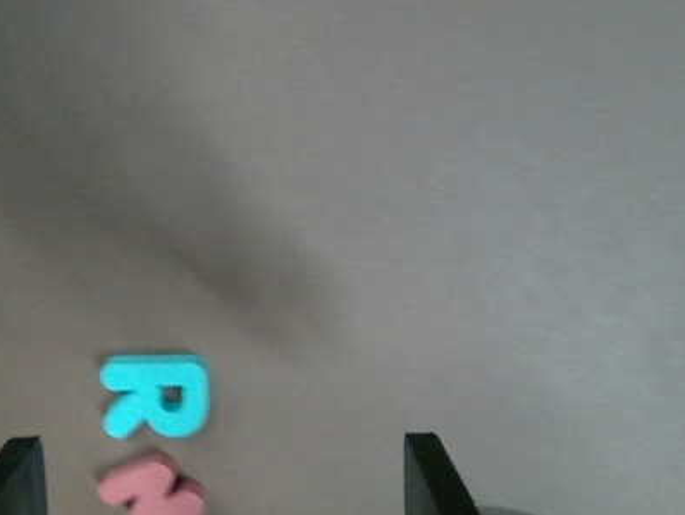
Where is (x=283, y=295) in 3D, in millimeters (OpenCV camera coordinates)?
(-20, 12, 220)

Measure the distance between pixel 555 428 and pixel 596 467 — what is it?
0.020 metres

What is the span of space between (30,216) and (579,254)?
18.0 centimetres

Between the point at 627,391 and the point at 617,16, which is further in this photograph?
the point at 627,391

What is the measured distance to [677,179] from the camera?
0.224 meters

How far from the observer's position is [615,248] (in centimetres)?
22.6

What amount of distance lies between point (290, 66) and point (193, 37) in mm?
32

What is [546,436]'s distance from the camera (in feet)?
0.777

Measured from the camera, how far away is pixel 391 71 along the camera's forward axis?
0.689 ft

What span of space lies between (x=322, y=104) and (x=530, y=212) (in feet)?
0.249

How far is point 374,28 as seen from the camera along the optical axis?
0.207 meters

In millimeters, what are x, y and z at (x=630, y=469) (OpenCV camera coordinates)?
(96, 71, 241)

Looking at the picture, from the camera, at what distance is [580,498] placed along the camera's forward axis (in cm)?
24.2

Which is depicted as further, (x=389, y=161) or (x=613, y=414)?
(x=613, y=414)

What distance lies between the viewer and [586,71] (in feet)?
0.705

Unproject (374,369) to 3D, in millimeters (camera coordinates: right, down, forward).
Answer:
(10, 37, 228)

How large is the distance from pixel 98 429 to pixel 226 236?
0.080m

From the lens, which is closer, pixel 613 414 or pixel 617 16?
pixel 617 16

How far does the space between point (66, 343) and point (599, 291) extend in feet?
0.582

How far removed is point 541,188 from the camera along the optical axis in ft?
0.724

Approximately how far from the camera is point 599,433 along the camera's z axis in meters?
0.238
